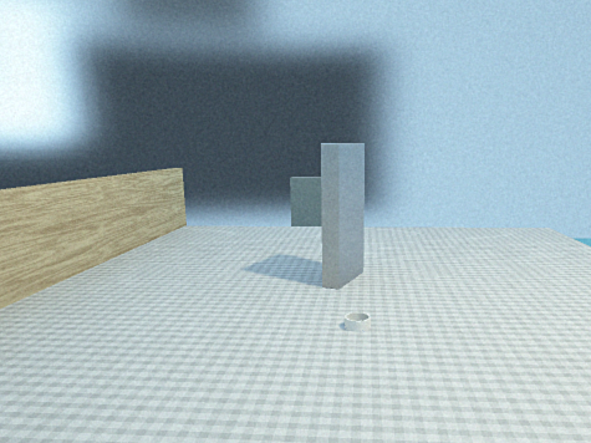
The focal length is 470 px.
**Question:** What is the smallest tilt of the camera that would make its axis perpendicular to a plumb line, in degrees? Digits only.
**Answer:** 9

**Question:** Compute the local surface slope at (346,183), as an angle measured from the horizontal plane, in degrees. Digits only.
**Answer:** 90

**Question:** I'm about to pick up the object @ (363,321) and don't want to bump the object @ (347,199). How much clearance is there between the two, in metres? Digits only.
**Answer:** 0.147

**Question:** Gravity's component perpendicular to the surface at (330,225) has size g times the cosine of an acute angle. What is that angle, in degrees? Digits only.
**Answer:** 90

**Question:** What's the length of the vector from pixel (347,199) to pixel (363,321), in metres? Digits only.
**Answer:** 0.250

